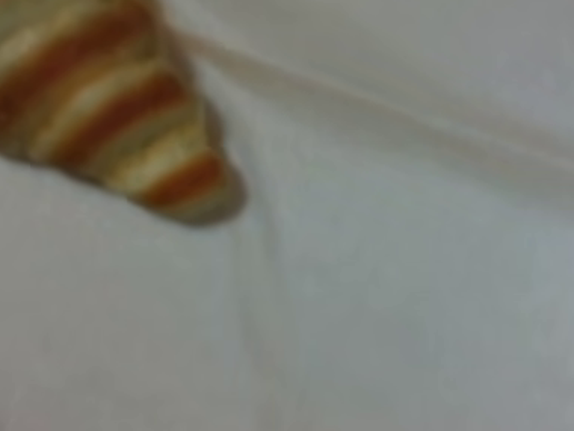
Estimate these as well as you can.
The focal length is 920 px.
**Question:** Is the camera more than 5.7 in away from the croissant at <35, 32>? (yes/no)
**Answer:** Yes

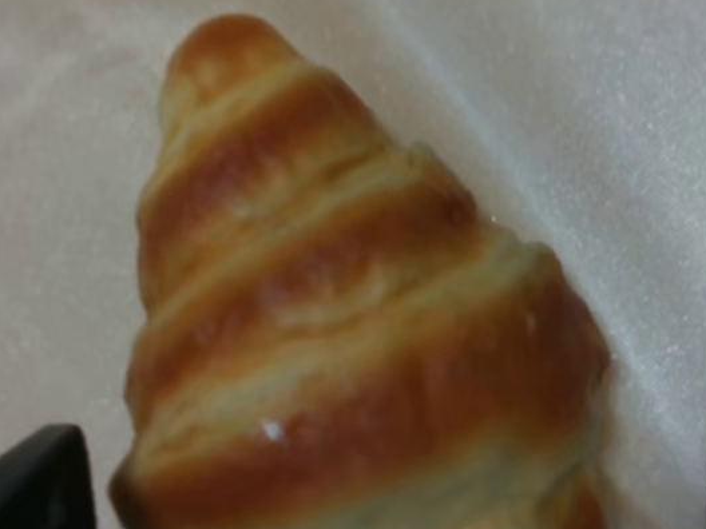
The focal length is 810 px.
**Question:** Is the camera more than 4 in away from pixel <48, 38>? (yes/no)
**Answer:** Yes

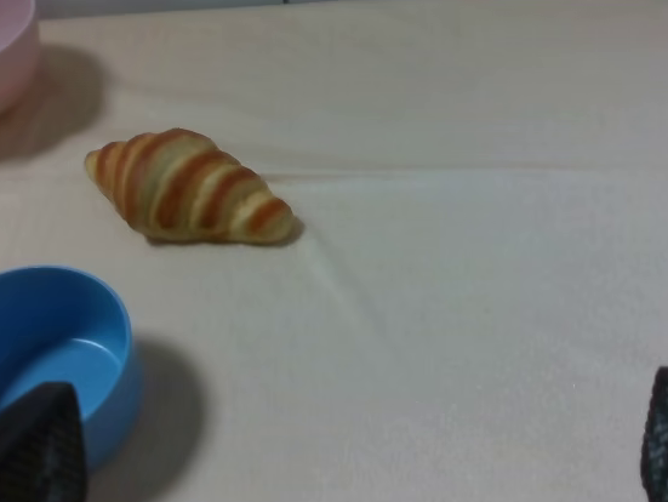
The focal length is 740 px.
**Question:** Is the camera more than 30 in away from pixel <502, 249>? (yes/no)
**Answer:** No

